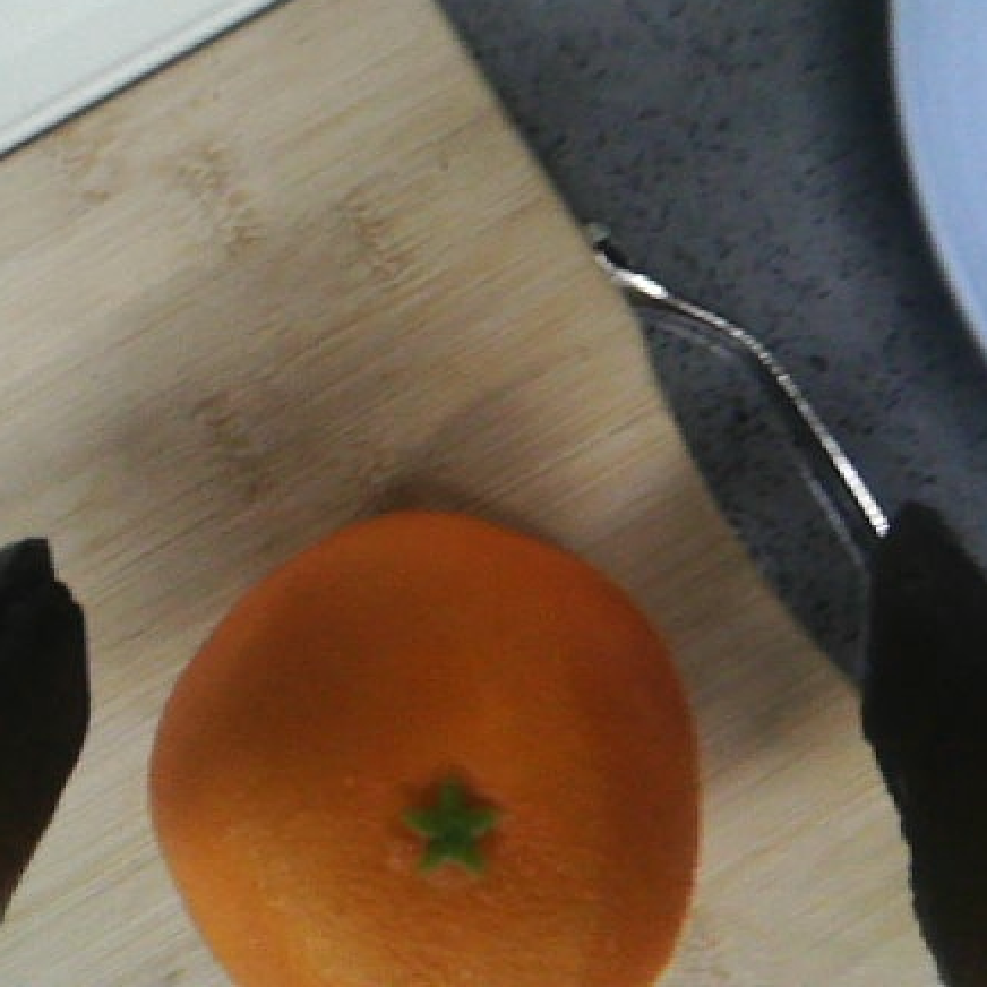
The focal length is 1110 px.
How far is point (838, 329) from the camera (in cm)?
20.5
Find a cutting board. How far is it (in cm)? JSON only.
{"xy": [284, 297], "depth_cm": 18.9}
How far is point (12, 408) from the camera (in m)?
0.186
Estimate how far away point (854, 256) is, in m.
0.207
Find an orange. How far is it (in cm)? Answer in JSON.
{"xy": [424, 766], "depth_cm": 13.0}
